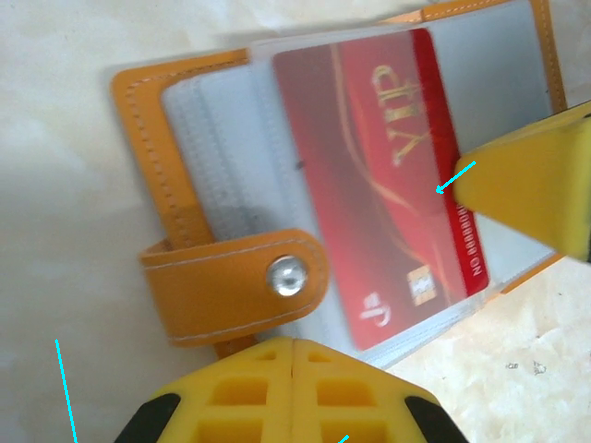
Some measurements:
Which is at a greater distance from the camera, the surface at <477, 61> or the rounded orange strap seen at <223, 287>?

surface at <477, 61>

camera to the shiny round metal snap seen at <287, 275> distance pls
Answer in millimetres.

81

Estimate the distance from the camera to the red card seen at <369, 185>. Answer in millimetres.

102

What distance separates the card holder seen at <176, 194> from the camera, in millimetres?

89

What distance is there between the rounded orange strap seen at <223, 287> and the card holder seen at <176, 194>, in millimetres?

27

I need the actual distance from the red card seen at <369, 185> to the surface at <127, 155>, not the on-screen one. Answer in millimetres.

65

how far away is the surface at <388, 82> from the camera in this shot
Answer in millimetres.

105

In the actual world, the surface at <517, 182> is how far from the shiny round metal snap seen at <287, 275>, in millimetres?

67

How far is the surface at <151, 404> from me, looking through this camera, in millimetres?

60

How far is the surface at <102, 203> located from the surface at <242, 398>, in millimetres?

57

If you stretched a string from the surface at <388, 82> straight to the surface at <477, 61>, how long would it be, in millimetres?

41

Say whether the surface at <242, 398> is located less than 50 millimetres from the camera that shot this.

no

